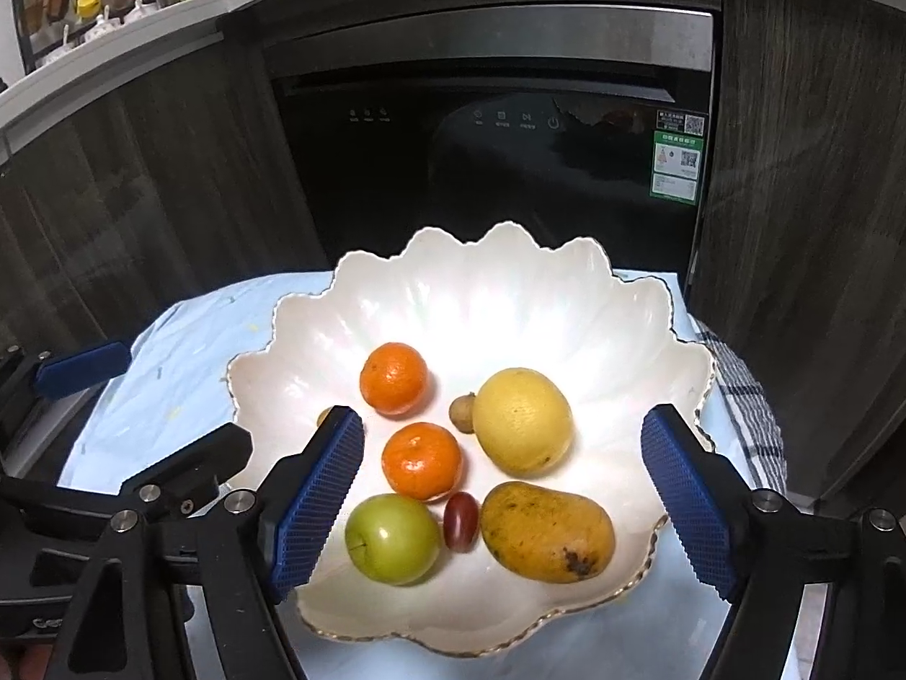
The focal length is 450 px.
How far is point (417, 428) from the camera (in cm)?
23.3
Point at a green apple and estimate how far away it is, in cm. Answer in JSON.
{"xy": [393, 539], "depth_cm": 17.4}
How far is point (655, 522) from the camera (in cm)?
16.5
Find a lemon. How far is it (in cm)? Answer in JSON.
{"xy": [522, 422], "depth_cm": 21.5}
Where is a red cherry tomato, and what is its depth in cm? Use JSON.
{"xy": [461, 523], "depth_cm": 20.4}
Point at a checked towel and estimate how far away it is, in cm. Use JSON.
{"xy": [748, 407], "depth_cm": 26.1}
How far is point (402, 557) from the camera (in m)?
0.170
